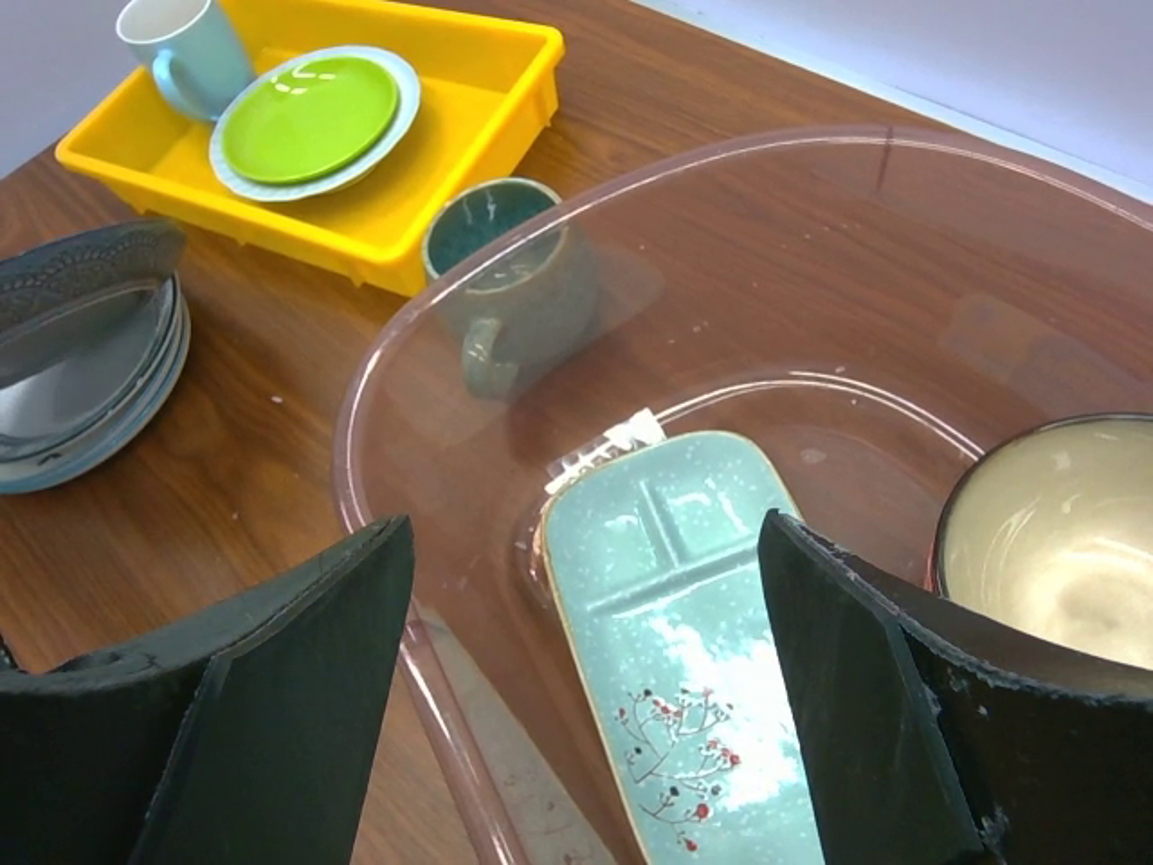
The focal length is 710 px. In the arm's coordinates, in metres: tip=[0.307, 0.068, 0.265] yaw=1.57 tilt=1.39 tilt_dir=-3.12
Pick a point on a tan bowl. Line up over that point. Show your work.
Tan bowl: at (1042, 548)
Spot straight below the gripper: (666, 707)
Error right in the image ≈ 0.160 m
Error up in the image ≈ 0.044 m
Image right, in the arm's axes = (cos(yaw), sin(yaw)) = (cos(1.57), sin(1.57)) = (0.001, 1.000)
Image up, in the arm's axes = (-sin(yaw), cos(yaw)) = (-1.000, 0.001)
Move = error right * image right + error up * image up = 0.160 * (0.001, 1.000) + 0.044 * (-1.000, 0.001) = (-0.044, 0.160) m
Target = tip + move = (0.307, 0.068) + (-0.044, 0.160) = (0.263, 0.228) m
Distance to move = sqrt((-0.044)^2 + 0.160^2) = 0.166 m
Lined up to begin with (within 0.02 m)? 0.166 >= 0.02, so no
